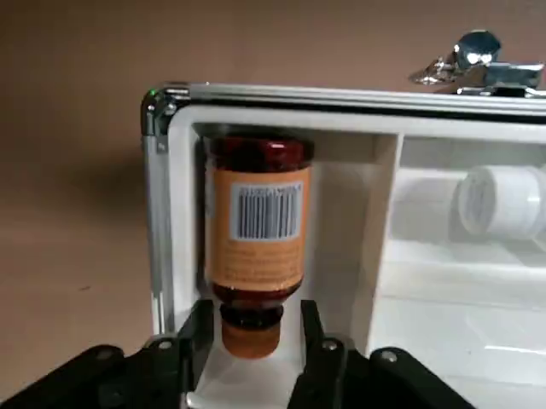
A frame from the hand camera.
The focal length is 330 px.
* **the surface at 336,327 vs the surface at 137,85 farther:** The surface at 137,85.
* **the surface at 498,251 distance to camera:** 159 mm.
* **nearest to cam (the surface at 426,394|the surface at 510,189):** The surface at 426,394.
* **the surface at 161,207 depth (from camera):** 129 mm.
* **distance the surface at 336,327 to the surface at 498,251:** 89 mm.
